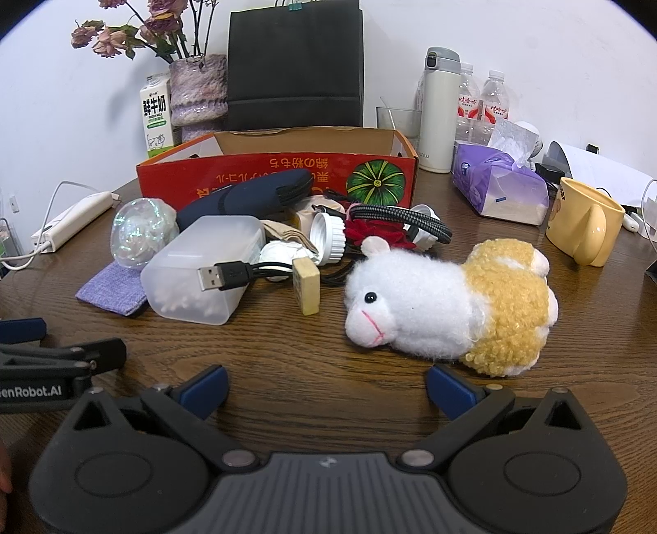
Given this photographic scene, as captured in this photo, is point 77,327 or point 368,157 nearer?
point 77,327

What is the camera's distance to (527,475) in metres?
0.04

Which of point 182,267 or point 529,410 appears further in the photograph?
point 182,267

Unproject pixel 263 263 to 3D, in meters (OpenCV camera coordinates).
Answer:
(-0.043, -0.021, 0.193)

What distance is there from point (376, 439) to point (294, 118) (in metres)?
0.53

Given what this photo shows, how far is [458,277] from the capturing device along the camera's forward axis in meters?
0.14

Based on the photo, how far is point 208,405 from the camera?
4.32 inches

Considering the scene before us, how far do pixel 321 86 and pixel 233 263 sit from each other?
43.9 cm

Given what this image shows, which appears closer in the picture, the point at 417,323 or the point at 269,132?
the point at 417,323

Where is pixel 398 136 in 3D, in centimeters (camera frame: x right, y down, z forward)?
(10.1, -23.6, 40.2)

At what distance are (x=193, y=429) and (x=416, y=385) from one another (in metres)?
0.12

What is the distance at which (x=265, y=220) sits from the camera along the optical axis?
0.753 ft

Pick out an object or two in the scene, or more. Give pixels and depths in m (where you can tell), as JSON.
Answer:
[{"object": "tissue pack", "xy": [498, 185], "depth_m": 0.303}, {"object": "thermos", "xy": [439, 111], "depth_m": 0.419}, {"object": "yellow mug", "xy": [582, 222], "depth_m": 0.234}, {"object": "USB cable", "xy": [230, 275]}, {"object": "plush sheep", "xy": [447, 311], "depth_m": 0.138}, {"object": "purple cloth pouch", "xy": [113, 289], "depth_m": 0.208}]

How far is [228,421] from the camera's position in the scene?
0.441 ft

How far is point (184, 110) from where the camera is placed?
470 millimetres

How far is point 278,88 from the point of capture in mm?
452

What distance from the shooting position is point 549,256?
26.7cm

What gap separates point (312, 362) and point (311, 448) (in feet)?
0.17
